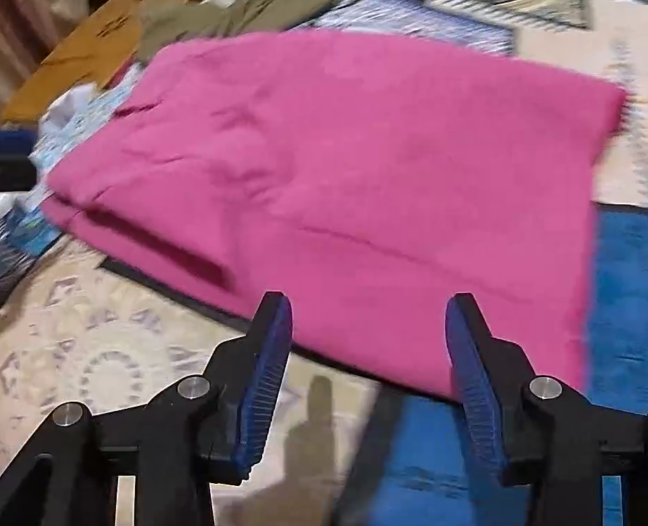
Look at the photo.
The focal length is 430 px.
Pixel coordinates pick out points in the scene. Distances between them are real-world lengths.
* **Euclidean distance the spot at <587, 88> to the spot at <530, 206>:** 0.109 meters
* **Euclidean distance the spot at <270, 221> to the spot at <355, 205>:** 0.041 meters
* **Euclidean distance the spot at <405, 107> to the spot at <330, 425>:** 0.172 meters
